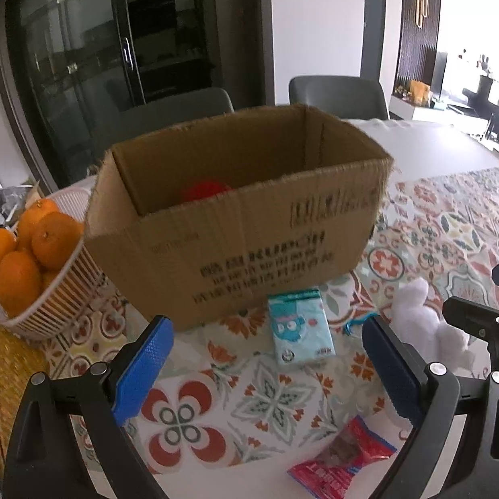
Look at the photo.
Someone mistakenly called the smaller of these two the bigger one. Which did they call bigger, the tissue pack or the cardboard box near 307,176?
the tissue pack
Someone mistakenly called the bigger of these two the smaller one. Which did they call smaller, the tissue pack or the cardboard box near 307,176?
the cardboard box
